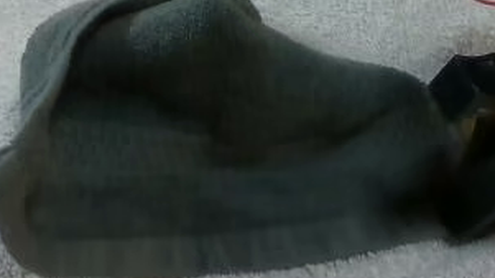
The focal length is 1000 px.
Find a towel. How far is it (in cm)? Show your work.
Position in the image: (188, 143)
Opposite edges: (19, 124), (420, 82)
Span in pixels = √((420 - 19)² + (124 - 82)²) = 403 px
Real span ≈ 15.6 cm
Depth = focal length × real span / span in pixels = 1000 × 15.6 / 403 = 38.7 cm
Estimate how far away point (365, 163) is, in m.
0.404
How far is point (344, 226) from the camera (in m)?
0.390
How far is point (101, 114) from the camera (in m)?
0.379
